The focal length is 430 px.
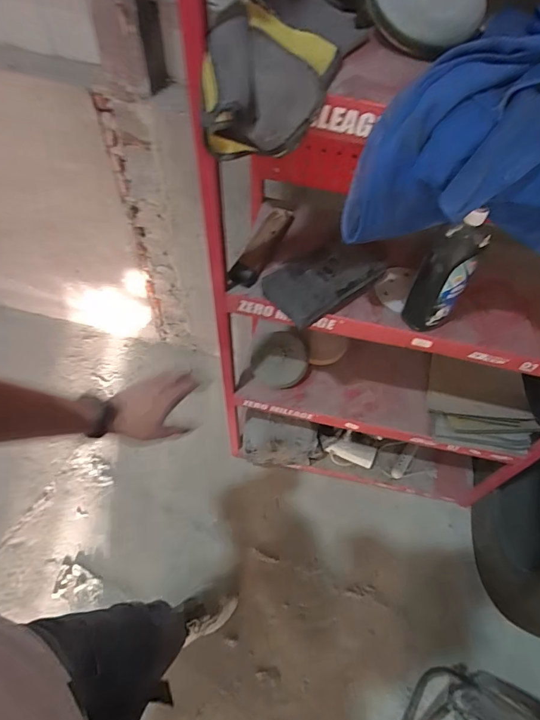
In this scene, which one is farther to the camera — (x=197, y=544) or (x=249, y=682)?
(x=197, y=544)

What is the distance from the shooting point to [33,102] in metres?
0.965

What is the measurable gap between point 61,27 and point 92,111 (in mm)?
148

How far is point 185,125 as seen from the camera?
35.59 inches

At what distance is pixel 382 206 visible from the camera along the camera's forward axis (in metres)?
0.535

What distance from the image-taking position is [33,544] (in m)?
1.271

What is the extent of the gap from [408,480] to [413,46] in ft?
3.789

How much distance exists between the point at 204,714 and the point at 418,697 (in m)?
0.520

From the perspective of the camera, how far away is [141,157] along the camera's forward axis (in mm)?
1013

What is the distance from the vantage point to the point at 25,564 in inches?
49.04

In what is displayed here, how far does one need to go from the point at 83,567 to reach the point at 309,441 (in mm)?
703

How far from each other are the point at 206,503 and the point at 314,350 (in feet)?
1.972

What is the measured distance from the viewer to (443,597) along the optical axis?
1.191 metres

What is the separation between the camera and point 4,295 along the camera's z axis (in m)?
1.559

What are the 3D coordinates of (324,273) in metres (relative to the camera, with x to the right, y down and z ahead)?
(0.100, -0.157, 0.760)

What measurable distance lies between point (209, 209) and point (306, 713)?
3.868 feet

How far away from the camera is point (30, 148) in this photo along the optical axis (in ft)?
3.483

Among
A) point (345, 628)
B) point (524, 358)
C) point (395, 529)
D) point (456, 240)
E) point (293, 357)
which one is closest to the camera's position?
point (456, 240)

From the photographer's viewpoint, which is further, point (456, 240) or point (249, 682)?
point (249, 682)

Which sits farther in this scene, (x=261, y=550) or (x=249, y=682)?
(x=261, y=550)

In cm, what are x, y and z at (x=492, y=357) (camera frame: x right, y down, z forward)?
(40.4, -0.5, 74.8)

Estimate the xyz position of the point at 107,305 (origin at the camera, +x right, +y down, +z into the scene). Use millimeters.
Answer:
(-534, -185, 1490)

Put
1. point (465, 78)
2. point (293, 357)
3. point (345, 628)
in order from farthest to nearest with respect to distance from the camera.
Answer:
point (345, 628) → point (293, 357) → point (465, 78)
